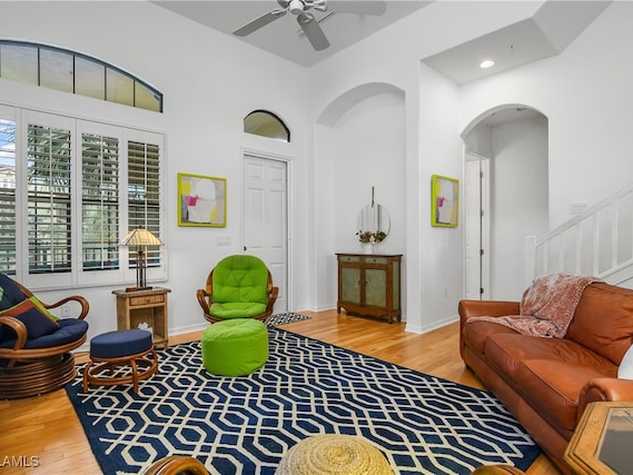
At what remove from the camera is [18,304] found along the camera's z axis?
2.92 metres

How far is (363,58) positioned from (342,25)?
559mm

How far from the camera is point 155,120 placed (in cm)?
434

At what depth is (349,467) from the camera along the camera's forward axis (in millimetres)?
1129

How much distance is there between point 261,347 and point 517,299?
4.79 meters

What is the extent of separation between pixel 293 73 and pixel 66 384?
4.86 m

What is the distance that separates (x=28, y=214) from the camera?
3514mm

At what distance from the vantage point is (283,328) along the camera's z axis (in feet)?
15.4

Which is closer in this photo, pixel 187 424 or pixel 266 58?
pixel 187 424

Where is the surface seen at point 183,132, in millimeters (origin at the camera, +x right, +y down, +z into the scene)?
(-1593, -1248, 4554)

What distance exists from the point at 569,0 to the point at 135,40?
14.6 feet

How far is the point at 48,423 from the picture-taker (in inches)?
94.1

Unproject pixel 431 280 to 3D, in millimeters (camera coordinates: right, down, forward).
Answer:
(1425, 540, 4724)

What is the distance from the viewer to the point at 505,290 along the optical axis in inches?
242

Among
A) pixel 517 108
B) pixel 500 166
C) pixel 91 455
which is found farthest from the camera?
pixel 500 166

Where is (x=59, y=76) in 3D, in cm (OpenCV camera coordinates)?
(-256, -161, 380)

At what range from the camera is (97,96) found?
4.02 meters

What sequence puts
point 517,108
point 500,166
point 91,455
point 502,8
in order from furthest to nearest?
point 500,166 > point 517,108 > point 502,8 > point 91,455

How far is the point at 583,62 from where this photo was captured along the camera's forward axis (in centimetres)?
411

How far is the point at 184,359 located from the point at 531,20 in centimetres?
459

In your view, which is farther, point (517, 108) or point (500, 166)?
point (500, 166)

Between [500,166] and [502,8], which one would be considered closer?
[502,8]

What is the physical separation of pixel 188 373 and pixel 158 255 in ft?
5.44
